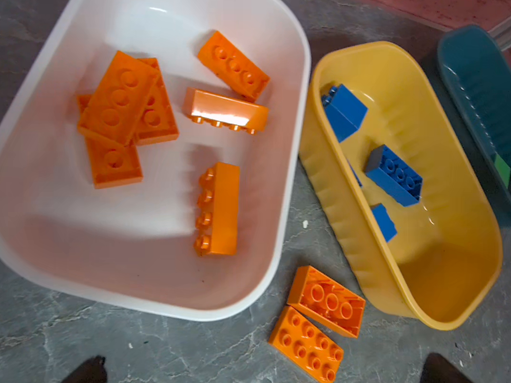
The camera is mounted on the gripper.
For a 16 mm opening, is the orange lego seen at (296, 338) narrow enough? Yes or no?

No.

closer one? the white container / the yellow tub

The white container.

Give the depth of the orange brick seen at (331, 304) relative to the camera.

Approx. 275 mm.

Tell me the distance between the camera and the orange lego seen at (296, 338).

Approx. 260 mm.

